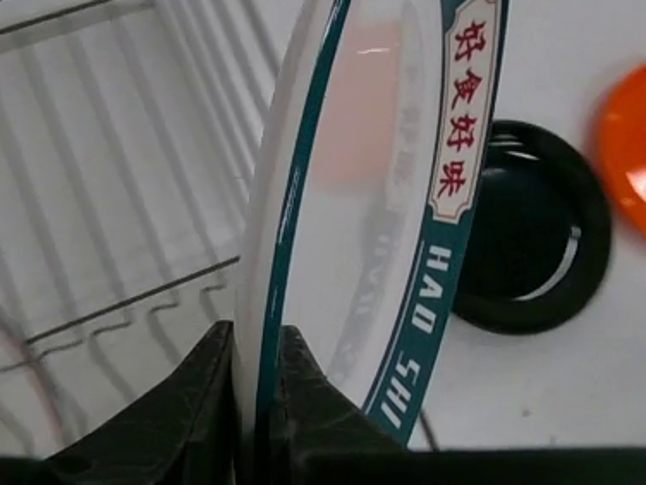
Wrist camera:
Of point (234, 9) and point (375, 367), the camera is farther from point (234, 9).
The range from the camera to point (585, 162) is 49.3 cm.
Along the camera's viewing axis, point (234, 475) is 11.1 cm out.
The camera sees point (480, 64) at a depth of 24.7 cm.
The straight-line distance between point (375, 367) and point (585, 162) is 32.2 cm.
